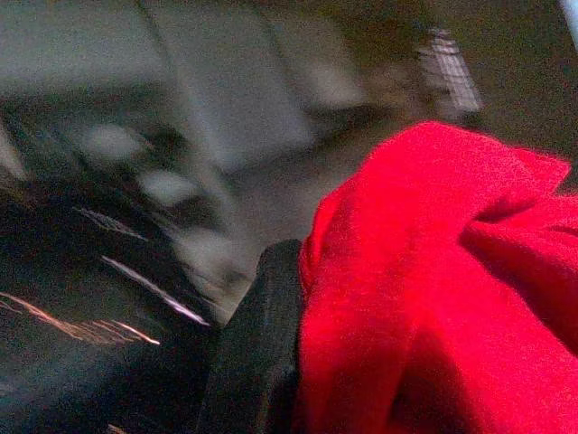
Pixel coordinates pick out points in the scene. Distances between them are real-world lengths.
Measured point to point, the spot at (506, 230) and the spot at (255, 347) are 4.6 centimetres apart.
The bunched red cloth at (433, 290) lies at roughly 5.7 centimetres from the camera.
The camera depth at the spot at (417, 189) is 6.2 centimetres.
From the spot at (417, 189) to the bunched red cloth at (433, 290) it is 1.7 centimetres.
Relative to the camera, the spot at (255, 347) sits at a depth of 6.1 centimetres.
